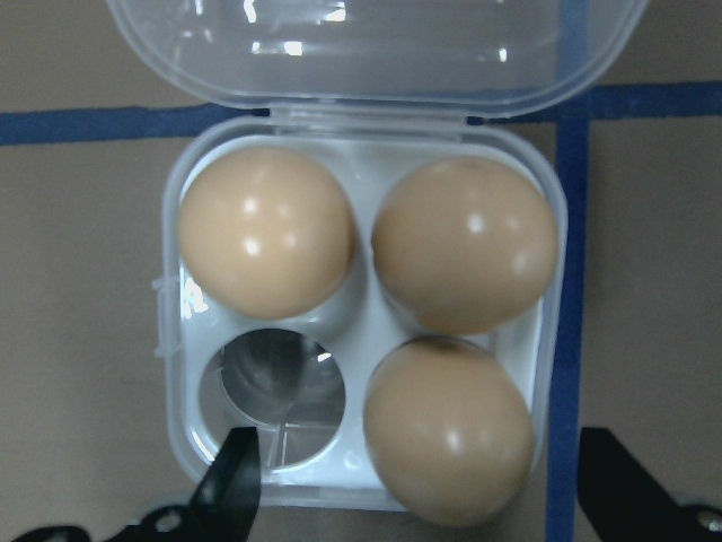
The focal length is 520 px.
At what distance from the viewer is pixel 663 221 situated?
16.4cm

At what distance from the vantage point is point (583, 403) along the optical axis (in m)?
0.175

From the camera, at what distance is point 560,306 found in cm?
17.0

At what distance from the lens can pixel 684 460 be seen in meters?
0.177

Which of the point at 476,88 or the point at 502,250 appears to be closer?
the point at 502,250

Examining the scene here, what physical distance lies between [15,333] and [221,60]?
113mm

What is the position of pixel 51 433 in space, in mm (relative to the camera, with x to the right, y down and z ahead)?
(-109, 56, 180)

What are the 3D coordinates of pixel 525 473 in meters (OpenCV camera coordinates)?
(0.039, 0.049, 0.127)

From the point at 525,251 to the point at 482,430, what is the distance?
0.042 m

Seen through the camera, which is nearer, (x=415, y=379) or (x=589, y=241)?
(x=415, y=379)

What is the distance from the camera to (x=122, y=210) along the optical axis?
0.167 m

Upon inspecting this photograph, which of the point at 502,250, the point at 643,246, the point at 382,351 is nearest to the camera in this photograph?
the point at 502,250

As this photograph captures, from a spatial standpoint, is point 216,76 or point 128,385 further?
point 128,385

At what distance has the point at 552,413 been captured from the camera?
0.176 metres

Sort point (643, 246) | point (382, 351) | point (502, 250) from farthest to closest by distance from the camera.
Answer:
point (643, 246) → point (382, 351) → point (502, 250)

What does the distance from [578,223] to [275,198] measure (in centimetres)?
10.2

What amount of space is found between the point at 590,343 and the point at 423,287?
3.52 inches

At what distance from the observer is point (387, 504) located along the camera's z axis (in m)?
0.150

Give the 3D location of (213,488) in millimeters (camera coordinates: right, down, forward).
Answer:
(-33, 47, 113)

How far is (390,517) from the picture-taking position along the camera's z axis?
0.600 feet

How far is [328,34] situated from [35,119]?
0.095m

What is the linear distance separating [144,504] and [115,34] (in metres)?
0.156

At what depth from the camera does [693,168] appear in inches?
6.34
